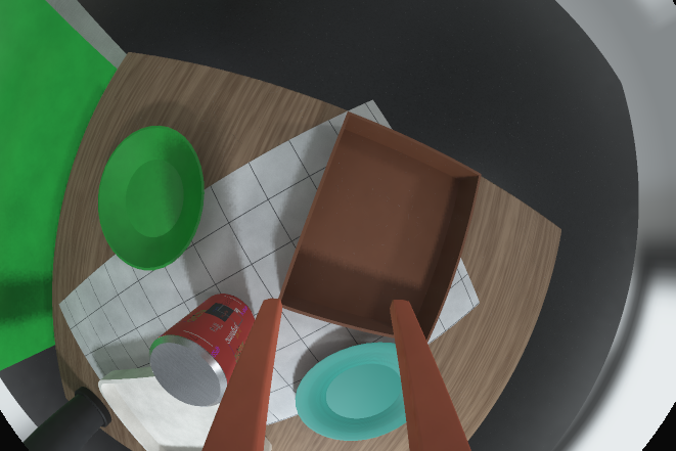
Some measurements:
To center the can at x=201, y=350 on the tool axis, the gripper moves 9.0cm left and 6.0cm down.
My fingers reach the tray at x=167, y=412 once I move 25.4cm left, 28.7cm down and 4.9cm back.
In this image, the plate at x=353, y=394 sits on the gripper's right.
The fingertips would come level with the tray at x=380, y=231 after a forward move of 14.8cm.
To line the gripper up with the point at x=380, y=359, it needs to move 5.4cm right.
